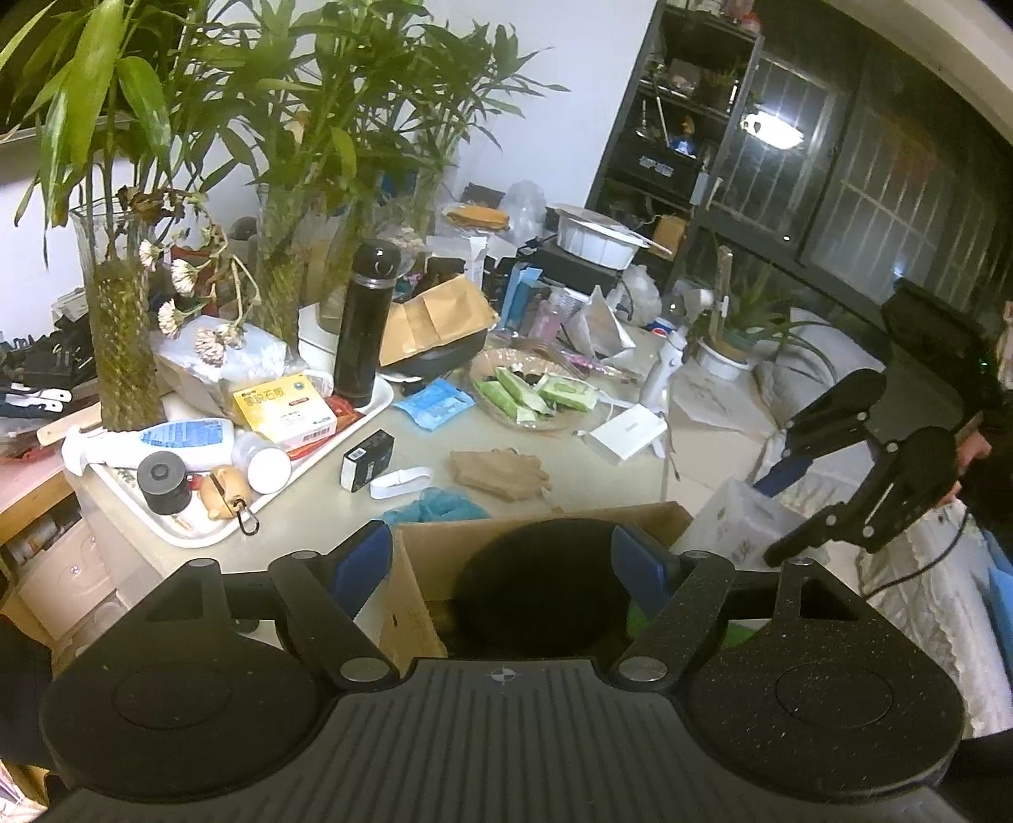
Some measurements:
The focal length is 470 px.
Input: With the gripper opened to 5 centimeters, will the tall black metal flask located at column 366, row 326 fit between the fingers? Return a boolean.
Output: False
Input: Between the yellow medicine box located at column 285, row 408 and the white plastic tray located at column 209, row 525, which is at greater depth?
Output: yellow medicine box
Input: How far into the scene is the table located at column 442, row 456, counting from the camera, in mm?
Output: 648
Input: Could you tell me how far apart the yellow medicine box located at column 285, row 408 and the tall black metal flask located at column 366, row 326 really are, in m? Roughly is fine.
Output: 0.16
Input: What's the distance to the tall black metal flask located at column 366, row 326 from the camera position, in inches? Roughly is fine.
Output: 24
